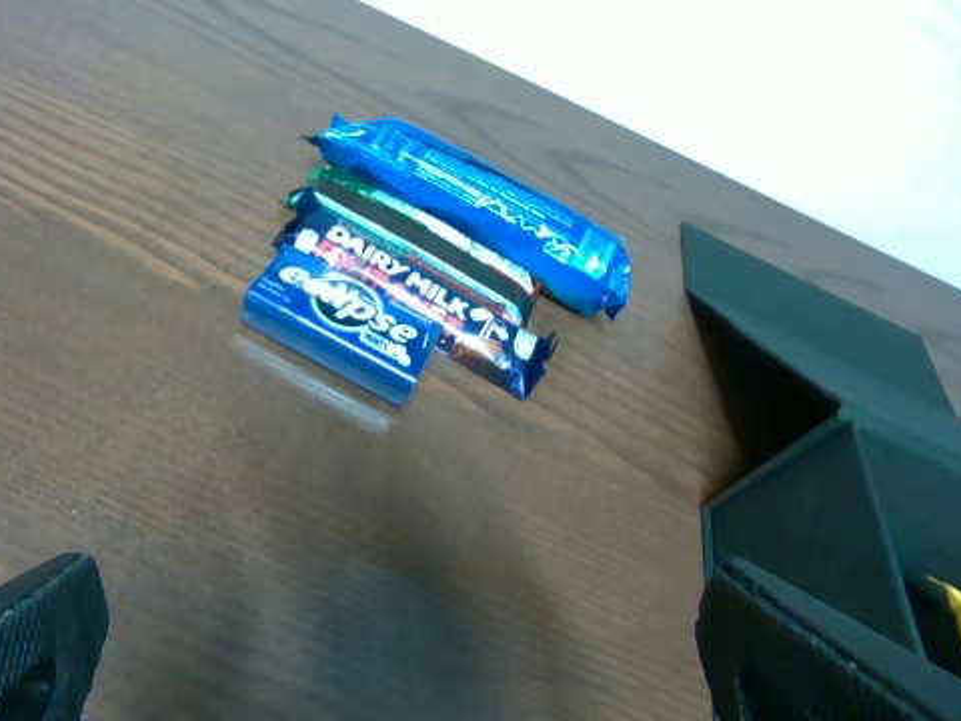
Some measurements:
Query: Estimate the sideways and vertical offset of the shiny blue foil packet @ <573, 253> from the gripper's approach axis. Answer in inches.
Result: You'd move 3.5 in to the right and 0.9 in down.
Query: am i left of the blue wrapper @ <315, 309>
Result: no
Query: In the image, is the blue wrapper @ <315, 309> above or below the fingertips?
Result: In the image, the blue wrapper @ <315, 309> is above the fingertips.
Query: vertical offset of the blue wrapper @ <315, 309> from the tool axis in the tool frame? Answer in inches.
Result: In the gripper's frame, the vertical correction needed to align with the blue wrapper @ <315, 309> is 1.0 in down.
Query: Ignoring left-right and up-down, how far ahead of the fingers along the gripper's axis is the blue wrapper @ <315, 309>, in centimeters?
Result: 17.7 cm in the pointing direction.
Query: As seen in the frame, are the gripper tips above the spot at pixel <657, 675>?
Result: Yes.
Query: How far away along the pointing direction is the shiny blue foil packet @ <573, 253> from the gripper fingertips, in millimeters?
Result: 246 mm from the fingertips.
